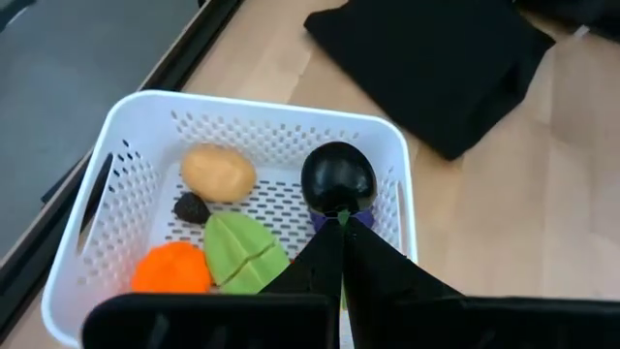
If a portrait-mode effect kept the foreground crisp and blurred the background, which of the blackberry or the dark round fruit seen at (339, 180) would end up sharper?

the dark round fruit

Dragging both straight at the camera, does the blackberry reach it before the dark round fruit seen at (339, 180)?

no

A mislabeled point sits on the dark round fruit seen at (339, 180) although it was supposed to mark the blackberry. Is the mistake an offset to the right or left?

right

Sliding the dark round fruit seen at (339, 180) straight sideways in the image until it meets the blackberry, which direction would it travel: left or right?

left

